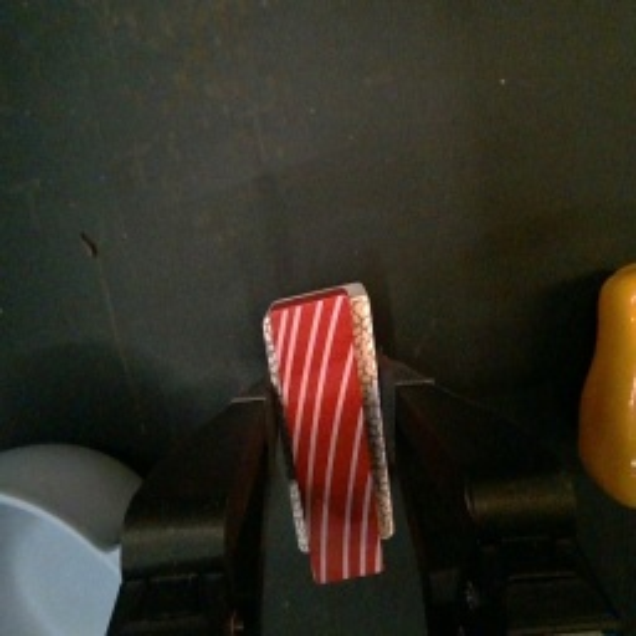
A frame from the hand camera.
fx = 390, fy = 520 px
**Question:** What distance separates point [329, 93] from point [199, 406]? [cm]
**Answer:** 11.4 centimetres

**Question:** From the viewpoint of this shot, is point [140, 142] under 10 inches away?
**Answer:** yes

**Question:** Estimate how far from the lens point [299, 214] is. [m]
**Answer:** 0.157 metres

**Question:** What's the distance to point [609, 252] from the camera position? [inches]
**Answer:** 5.8 inches

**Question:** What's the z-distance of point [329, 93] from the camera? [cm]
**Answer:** 14.7 centimetres

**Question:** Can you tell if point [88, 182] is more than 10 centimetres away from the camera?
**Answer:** yes

